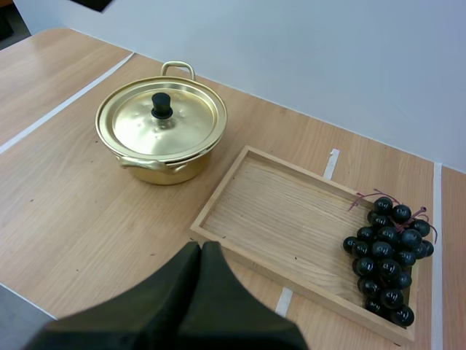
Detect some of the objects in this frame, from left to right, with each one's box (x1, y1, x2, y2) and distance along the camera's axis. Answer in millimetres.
- gold pot: [96, 61, 227, 185]; 359 mm
- wooden tray: [191, 147, 414, 345]; 373 mm
- black grape bunch: [343, 190, 437, 327]; 299 mm

